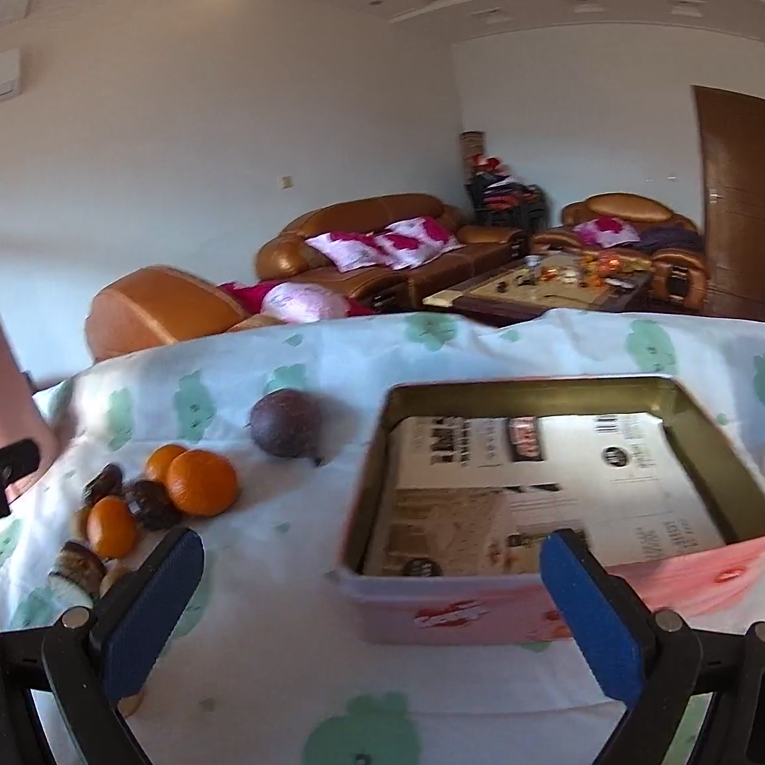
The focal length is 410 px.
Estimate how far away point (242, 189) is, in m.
2.316
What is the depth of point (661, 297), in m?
2.438
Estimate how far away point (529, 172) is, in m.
3.536
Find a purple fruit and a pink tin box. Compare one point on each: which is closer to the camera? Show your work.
Purple fruit: at (286, 419), depth ≈ 26.8 cm
Pink tin box: at (422, 611), depth ≈ 13.9 cm
Depths: 13.9 < 26.8
Closer: pink tin box
